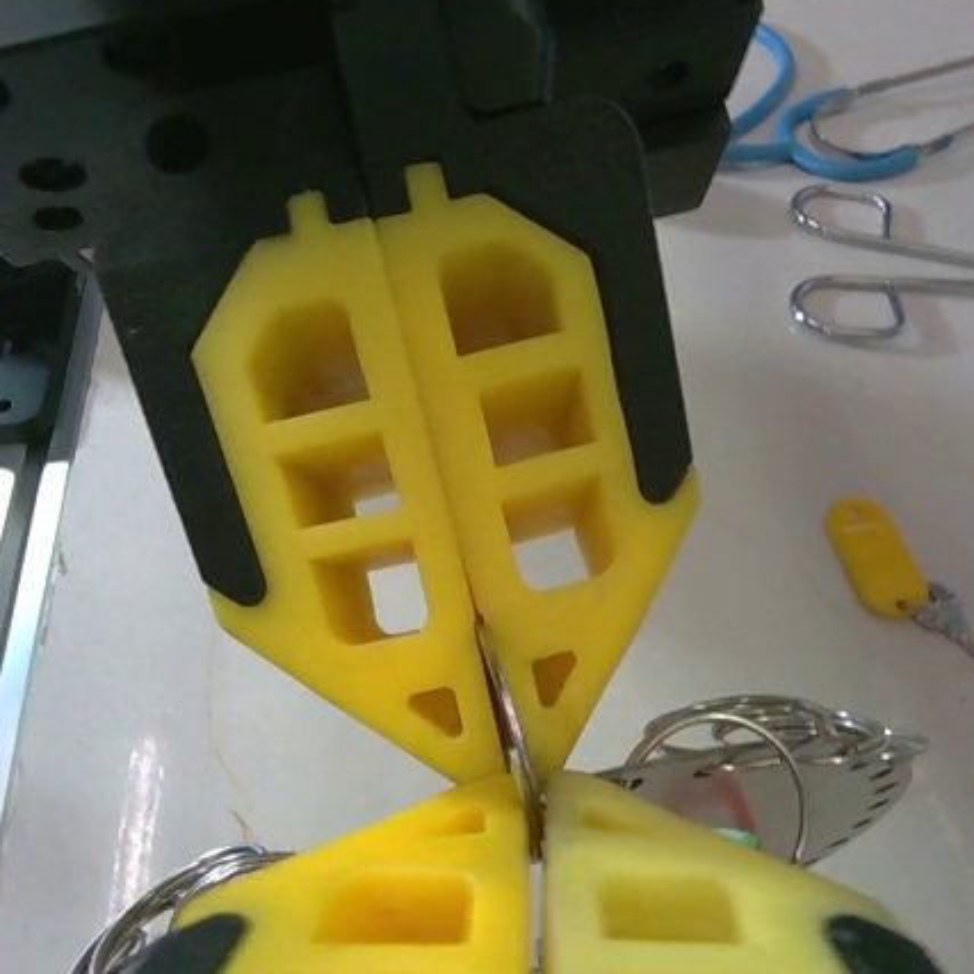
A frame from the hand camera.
Q: Which way must the camera pan, left or right, for the yellow key located at (886, 578) to leave the frame without ever passing the middle?
[a] left
[b] right
A: a
Q: Scanning the image from right to left, would you reach the blue stethoscope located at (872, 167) after or before the gripper?
[a] after
[b] before
A: b
Q: If the gripper ignored the item closer to the image's top edge, which of the yellow key located at (886, 578) or the blue stethoscope would it pick?
[a] the yellow key
[b] the blue stethoscope
A: a
